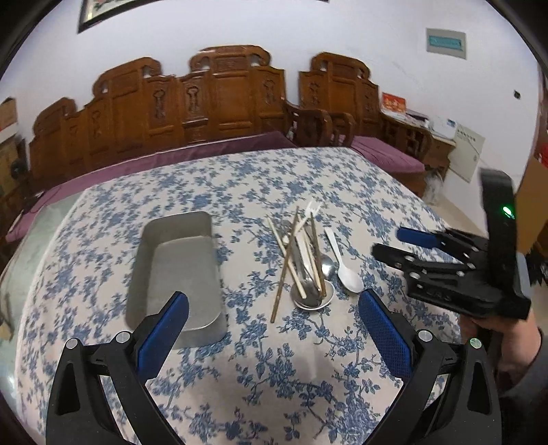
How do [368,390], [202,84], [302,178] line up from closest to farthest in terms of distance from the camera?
[368,390], [302,178], [202,84]

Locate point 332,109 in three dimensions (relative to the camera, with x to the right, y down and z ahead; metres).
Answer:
(0.420, -0.891, 1.289)

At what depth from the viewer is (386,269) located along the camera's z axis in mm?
319

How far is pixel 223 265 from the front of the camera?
323 mm

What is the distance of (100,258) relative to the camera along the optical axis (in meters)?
0.313

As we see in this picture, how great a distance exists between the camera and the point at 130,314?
19.9 centimetres

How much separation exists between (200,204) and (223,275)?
207 millimetres

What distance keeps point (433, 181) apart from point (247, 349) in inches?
75.60

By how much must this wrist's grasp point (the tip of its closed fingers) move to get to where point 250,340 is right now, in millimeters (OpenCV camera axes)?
(-28, 97, 103)

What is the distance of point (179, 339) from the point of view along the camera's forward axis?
197 millimetres

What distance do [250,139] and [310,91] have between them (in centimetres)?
58.2

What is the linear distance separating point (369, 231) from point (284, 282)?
0.689 feet

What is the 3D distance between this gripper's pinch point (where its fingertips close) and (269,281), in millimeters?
176

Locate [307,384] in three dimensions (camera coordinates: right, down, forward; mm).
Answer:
(38, 171, 190)

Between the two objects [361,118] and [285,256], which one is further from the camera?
[361,118]

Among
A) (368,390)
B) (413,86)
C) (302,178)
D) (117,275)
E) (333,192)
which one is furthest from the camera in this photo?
(413,86)

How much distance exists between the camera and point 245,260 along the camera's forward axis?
1.093ft

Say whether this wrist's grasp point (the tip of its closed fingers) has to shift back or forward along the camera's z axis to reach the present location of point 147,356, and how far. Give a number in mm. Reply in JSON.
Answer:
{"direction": "back", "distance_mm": 68}

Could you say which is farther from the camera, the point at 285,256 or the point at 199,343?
the point at 285,256

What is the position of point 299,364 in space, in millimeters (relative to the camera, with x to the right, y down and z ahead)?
(30, 153, 210)

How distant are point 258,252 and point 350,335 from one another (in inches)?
7.60

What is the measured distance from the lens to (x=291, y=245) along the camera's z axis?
331mm

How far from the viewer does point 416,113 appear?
1379 mm

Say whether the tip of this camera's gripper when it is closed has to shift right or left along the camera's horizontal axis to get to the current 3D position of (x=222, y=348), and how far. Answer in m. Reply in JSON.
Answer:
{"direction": "left", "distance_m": 0.062}

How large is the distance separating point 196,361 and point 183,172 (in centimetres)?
53.8

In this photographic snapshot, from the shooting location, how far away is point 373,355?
211mm

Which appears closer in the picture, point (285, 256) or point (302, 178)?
point (285, 256)
